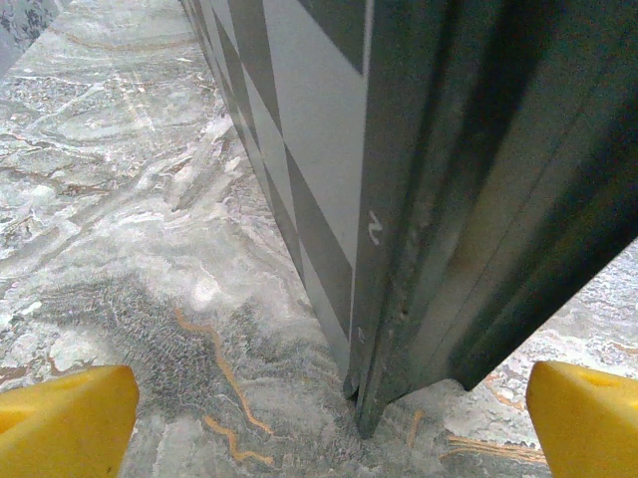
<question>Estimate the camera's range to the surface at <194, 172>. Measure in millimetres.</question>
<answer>Around 204 mm.</answer>
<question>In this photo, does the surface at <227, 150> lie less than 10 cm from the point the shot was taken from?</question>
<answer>No.</answer>
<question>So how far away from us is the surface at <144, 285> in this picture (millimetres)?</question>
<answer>Around 167 mm.</answer>
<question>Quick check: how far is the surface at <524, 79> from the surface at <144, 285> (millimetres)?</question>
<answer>Around 163 mm.</answer>
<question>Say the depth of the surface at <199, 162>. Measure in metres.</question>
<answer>Around 0.208 m.</answer>
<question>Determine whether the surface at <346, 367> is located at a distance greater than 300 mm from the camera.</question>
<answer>No.</answer>
